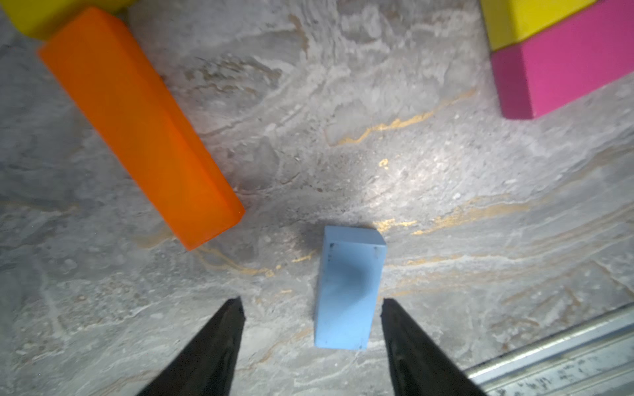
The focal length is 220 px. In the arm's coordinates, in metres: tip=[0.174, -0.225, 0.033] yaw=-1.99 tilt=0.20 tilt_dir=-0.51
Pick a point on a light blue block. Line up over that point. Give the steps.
Light blue block: at (353, 253)
Going straight down, the gripper lands at: (311, 273)
Offset right in the image ≈ 0.019 m
Offset up in the image ≈ 0.022 m
Image right, in the arm's axes = (cos(yaw), sin(yaw)) = (cos(-1.99), sin(-1.99)) = (-0.407, -0.913)
Image up, in the arm's axes = (-sin(yaw), cos(yaw)) = (0.913, -0.407)
Move = offset right × image right + offset up × image up = 0.019 × (-0.407, -0.913) + 0.022 × (0.913, -0.407) = (0.012, -0.026) m
New position = tip + move = (0.174, -0.225) + (0.012, -0.026) = (0.186, -0.251) m
Length of the move = √(0.012² + (-0.026)²) = 0.029 m
Lined up already (within 0.02 m)? 0.029 ≥ 0.02, so no
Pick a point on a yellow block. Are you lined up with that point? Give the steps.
Yellow block: at (513, 18)
Going straight down, the gripper lands at: (311, 273)
Offset right in the image ≈ 0.071 m
Offset up in the image ≈ 0.107 m
Image right, in the arm's axes = (cos(yaw), sin(yaw)) = (cos(-1.99), sin(-1.99)) = (-0.407, -0.913)
Image up, in the arm's axes = (-sin(yaw), cos(yaw)) = (0.913, -0.407)
Move = offset right × image right + offset up × image up = 0.071 × (-0.407, -0.913) + 0.107 × (0.913, -0.407) = (0.069, -0.108) m
New position = tip + move = (0.174, -0.225) + (0.069, -0.108) = (0.243, -0.333) m
Length of the move = √(0.069² + (-0.108)²) = 0.128 m
Lined up (within 0.02 m)? 0.128 ≥ 0.02, so no
